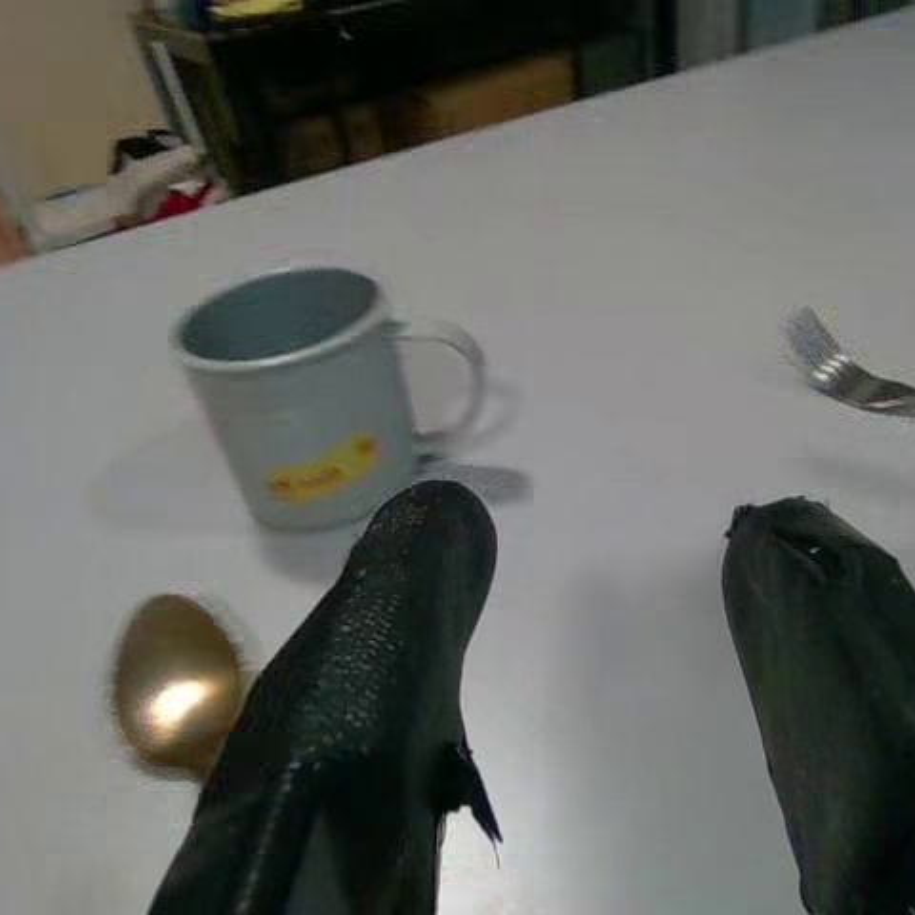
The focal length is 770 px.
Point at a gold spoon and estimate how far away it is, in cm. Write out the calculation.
Position in the image: (170, 683)
Edge pixels: (138, 759), (211, 612)
Apparent span = √((211 − 138)² + (759 − 612)²) = 164 px
Real span ≈ 4.7 cm
Depth = focal length × real span / apparent span = 770 × 4.7 / 164 = 22.1 cm
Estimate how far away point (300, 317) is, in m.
0.308
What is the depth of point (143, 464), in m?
0.340
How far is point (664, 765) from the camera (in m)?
0.209
